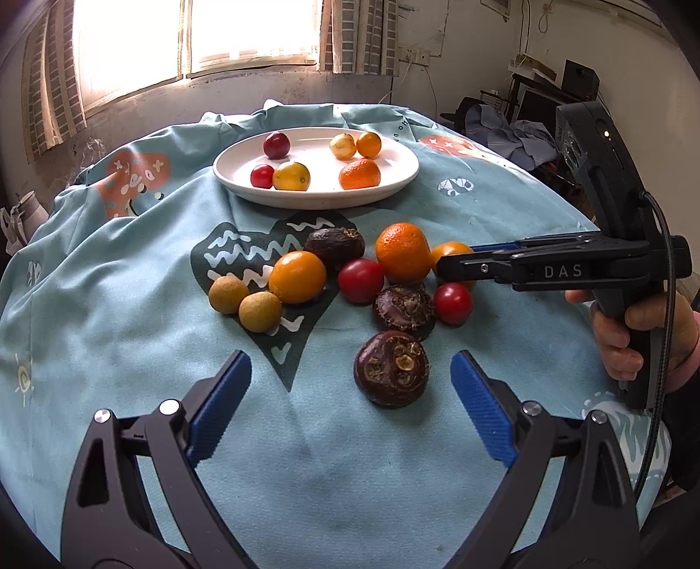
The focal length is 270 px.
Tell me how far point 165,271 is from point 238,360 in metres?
0.14

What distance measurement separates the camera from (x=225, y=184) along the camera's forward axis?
0.781 ft

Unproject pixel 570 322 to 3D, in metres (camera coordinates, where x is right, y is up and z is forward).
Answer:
(0.195, -0.040, 0.176)

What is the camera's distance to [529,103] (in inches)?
40.63

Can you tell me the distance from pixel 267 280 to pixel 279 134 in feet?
0.84

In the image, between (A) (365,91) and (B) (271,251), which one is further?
(A) (365,91)

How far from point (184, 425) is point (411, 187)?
32.6 cm

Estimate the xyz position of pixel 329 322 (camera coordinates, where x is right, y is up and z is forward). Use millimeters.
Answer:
(-14, -29, 176)

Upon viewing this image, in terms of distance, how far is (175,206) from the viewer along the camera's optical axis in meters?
0.25

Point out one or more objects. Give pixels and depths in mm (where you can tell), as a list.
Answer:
- curtained window [192,39]
- printed blue cloth [131,272]: 183 mm

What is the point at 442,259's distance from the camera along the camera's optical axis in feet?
0.59

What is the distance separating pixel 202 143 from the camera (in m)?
0.34

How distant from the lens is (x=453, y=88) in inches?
43.98

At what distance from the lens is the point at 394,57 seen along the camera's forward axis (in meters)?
0.81

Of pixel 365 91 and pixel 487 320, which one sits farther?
pixel 365 91

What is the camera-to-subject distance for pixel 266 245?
0.21 meters

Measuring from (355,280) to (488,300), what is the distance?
11.0 cm

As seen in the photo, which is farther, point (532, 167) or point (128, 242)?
point (532, 167)
